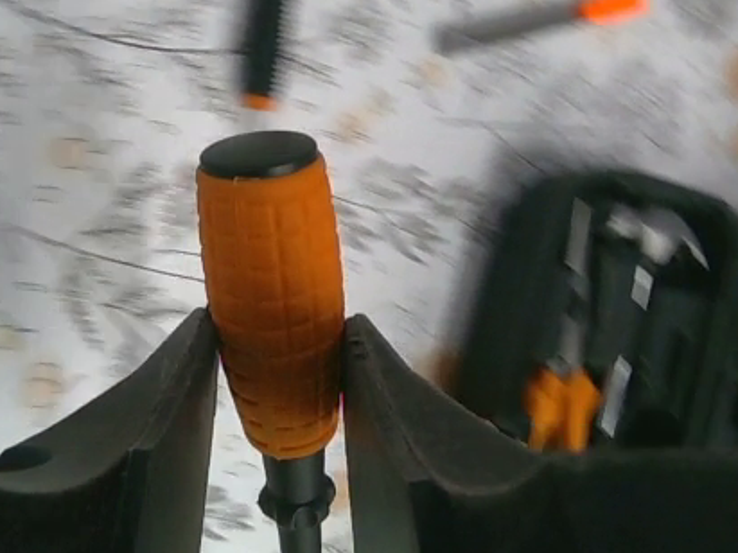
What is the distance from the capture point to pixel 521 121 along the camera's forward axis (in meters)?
0.293

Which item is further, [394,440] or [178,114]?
[178,114]

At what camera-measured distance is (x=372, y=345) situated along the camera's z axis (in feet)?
0.392

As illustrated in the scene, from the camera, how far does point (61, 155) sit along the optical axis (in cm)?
18.4

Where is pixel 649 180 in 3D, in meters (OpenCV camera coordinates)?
(0.115, -0.040, 0.299)

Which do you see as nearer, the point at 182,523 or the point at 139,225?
the point at 182,523

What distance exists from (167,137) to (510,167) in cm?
15.0

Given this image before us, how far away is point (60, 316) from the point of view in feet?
0.631

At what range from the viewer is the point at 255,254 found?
0.118m

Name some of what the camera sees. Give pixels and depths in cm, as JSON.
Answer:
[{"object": "ribbed orange screwdriver handle", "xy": [273, 266], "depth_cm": 12.0}]

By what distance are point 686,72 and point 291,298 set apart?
0.312m

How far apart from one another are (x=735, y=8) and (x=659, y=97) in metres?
0.078

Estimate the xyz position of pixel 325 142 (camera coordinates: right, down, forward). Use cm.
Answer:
(-1.5, -4.6, 23.6)

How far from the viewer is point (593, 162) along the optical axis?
1.074 feet

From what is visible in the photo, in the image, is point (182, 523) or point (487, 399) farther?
point (487, 399)

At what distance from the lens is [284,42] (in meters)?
0.213

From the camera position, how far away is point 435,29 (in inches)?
10.06

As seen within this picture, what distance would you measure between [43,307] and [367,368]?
0.122 m
